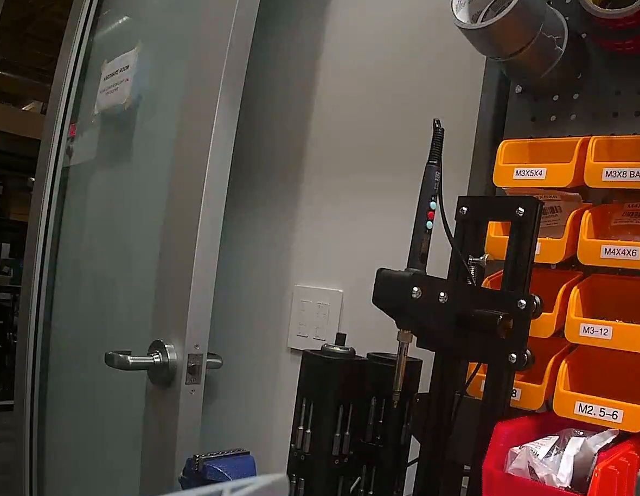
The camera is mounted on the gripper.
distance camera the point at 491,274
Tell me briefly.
The point at 491,274 is at a depth of 20.2 in.

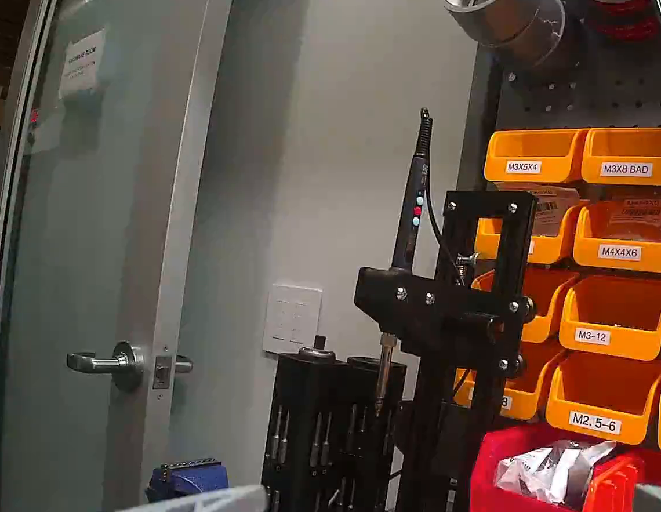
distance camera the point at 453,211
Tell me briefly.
The point at 453,211 is at a depth of 20.6 in.

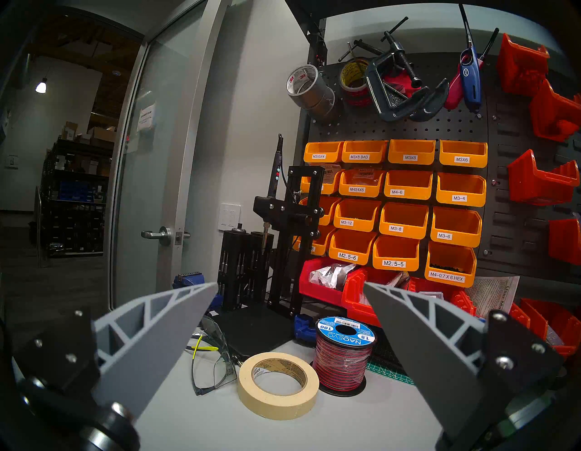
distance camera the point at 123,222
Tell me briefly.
The point at 123,222 is at a depth of 52.9 in.

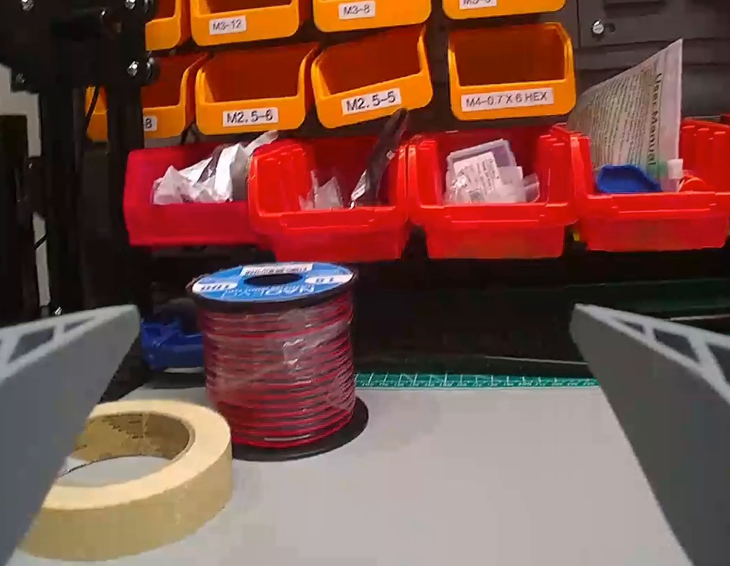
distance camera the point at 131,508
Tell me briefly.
The point at 131,508 is at a depth of 11.4 in.

